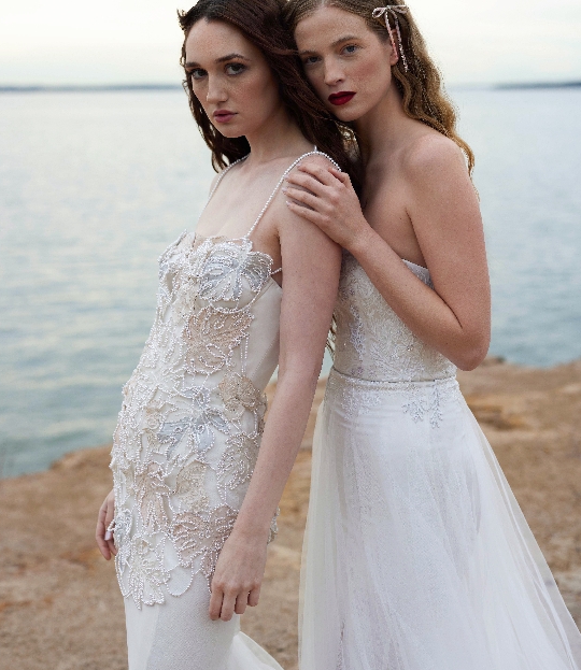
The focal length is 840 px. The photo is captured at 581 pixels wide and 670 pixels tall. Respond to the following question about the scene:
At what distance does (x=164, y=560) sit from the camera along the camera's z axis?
2.25 m

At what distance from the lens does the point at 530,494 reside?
578 centimetres

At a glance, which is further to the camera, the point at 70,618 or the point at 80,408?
the point at 80,408

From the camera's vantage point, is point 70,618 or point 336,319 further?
point 70,618

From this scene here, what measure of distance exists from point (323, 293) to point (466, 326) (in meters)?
0.40

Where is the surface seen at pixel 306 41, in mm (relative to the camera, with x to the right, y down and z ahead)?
(43, -806, 2308)

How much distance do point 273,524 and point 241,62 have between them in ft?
4.31

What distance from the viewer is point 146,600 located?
224cm

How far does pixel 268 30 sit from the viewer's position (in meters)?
2.29

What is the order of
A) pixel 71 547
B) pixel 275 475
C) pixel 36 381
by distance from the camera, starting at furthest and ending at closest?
pixel 36 381
pixel 71 547
pixel 275 475

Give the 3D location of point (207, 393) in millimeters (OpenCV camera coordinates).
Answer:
(-225, 157, 2253)

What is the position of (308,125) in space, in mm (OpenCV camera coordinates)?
(50, -588, 2356)

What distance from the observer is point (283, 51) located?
2.27m

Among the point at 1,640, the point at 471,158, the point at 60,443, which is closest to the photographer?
the point at 471,158

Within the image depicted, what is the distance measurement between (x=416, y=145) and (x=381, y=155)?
17 cm

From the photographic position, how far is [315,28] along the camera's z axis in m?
2.29

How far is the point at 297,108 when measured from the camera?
235 cm

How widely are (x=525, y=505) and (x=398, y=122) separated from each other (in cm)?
380

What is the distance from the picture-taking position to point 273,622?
14.2ft

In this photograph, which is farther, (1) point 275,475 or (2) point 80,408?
(2) point 80,408

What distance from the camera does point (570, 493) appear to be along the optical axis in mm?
5750

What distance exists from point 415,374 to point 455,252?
37cm

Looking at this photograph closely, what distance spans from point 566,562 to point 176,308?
10.8ft
